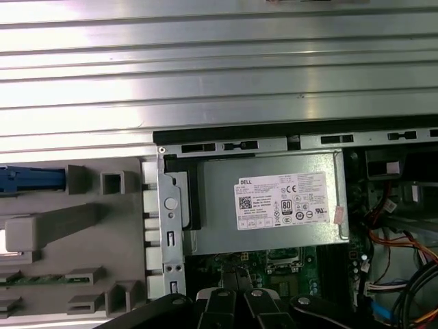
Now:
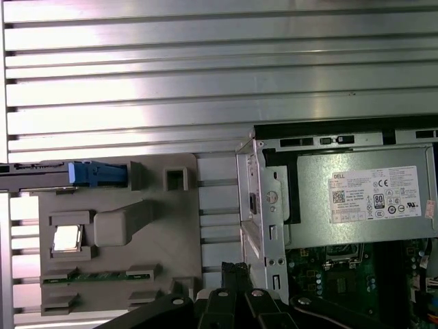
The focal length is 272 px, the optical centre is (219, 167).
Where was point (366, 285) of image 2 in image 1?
[309, 289]
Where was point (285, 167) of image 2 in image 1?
[184, 173]
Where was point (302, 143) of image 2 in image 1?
[204, 149]
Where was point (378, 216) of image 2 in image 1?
[285, 222]
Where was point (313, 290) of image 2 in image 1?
hidden
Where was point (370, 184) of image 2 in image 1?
[278, 189]
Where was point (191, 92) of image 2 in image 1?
[136, 95]
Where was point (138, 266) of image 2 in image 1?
[80, 270]
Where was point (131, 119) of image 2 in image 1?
[76, 123]
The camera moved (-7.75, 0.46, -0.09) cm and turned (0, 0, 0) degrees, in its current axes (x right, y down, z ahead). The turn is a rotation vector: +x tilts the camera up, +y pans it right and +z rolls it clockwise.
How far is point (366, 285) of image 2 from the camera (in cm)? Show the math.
In image 1: (309, 289)
Lens distortion: small
Without the rotation = (309, 289) rotated by (0, 0, 0) degrees = (309, 289)
Parallax in x = 309 - 366 = -57 px
Pixels from centre = 309 - 219 = 90 px
Depth = (focal length * move right - pixels from centre * move ahead) / parallax = (272 * (-7.75) - 90 * (-0.09)) / (-57) = (-2108 - (-8.1)) / (-57) = -2099.9 / (-57) = 36.8 cm
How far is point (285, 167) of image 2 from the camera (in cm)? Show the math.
In image 1: (184, 173)
Lens distortion: small
Without the rotation = (184, 173) rotated by (0, 0, 0) degrees = (184, 173)
Parallax in x = 184 - 285 = -101 px
Pixels from centre = 184 - 219 = -35 px
Depth = (focal length * move right - pixels from centre * move ahead) / parallax = (272 * (-7.75) - (-35) * (-0.09)) / (-101) = (-2108 - 3.15) / (-101) = -2111.15 / (-101) = 20.9 cm
